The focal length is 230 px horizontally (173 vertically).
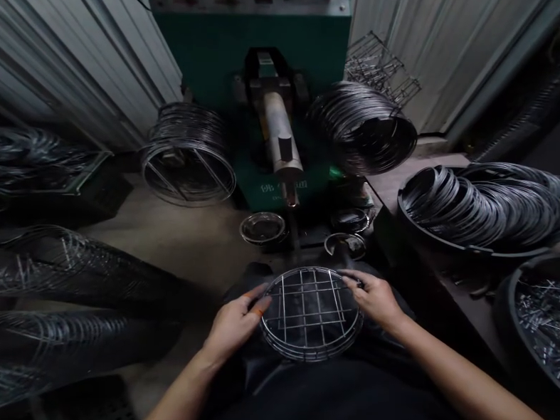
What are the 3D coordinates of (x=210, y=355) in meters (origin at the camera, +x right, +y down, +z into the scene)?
(-0.081, 0.235, 0.295)

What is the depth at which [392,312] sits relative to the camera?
0.990ft

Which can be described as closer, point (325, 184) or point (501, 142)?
point (325, 184)

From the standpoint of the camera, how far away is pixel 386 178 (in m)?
0.74

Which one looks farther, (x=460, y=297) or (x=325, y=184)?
(x=325, y=184)

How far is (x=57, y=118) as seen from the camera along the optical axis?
1.20 meters

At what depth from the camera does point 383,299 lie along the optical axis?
0.32 metres

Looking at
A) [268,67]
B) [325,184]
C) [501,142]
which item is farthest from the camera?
[501,142]

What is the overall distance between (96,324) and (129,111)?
43.65 inches

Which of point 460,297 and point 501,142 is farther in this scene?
point 501,142

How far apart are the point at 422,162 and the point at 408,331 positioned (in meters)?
0.76

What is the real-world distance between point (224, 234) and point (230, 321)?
0.91m

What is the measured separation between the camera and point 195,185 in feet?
1.95

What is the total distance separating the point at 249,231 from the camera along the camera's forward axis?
1022 millimetres

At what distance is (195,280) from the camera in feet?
3.57

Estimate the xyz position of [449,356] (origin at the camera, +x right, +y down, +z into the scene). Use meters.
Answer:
(0.220, 0.253, 0.263)

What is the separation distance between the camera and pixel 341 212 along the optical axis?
105.6 centimetres

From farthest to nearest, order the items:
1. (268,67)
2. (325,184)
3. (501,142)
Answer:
1. (501,142)
2. (325,184)
3. (268,67)

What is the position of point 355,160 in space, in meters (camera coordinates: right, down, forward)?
(0.188, -0.161, 0.528)

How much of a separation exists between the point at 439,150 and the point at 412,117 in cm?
41.6

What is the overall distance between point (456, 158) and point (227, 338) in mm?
1014

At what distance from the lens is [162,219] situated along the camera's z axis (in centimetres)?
131.1

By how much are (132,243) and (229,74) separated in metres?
1.12
